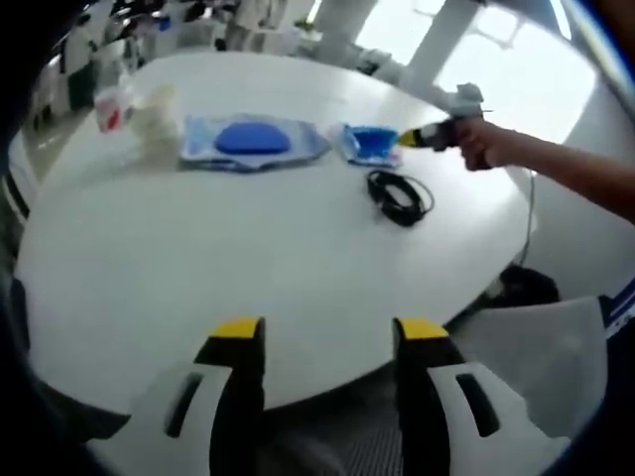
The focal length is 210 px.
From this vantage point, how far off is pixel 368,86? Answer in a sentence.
The camera sees pixel 368,86 at a depth of 77.5 cm.

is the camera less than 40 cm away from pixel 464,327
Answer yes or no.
Yes.

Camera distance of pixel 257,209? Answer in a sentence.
Pixel 257,209 appears at a camera distance of 21.6 cm.

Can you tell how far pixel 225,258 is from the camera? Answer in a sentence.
Measured from the camera, pixel 225,258 is 17.5 cm away.

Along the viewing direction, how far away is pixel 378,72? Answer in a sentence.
The z-distance from the camera to pixel 378,72 is 173.4 cm.

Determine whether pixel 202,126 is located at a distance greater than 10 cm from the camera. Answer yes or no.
Yes.

